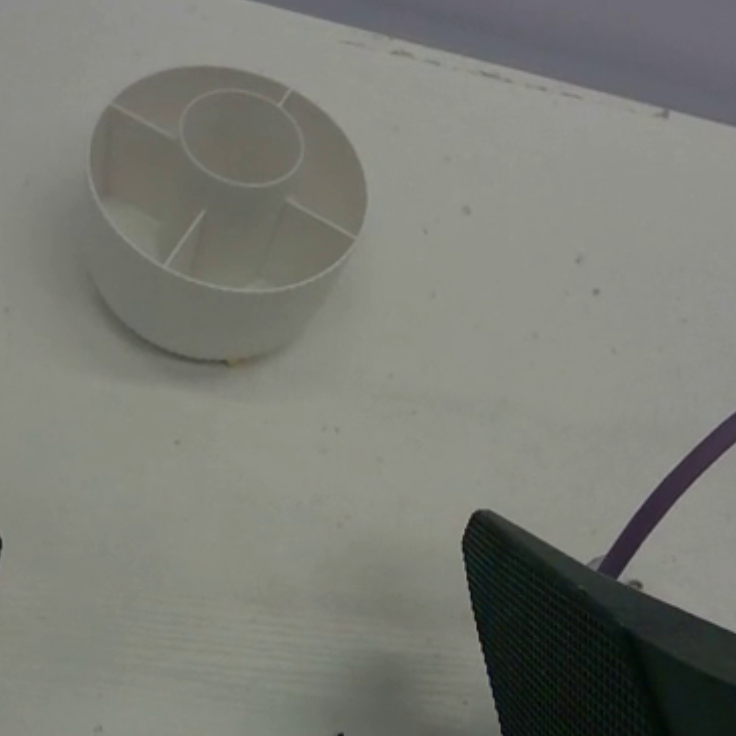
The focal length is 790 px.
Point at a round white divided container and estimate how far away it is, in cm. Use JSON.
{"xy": [226, 181], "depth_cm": 37.0}
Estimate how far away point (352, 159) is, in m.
0.424
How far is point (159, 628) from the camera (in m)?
0.396
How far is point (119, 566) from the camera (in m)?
0.404
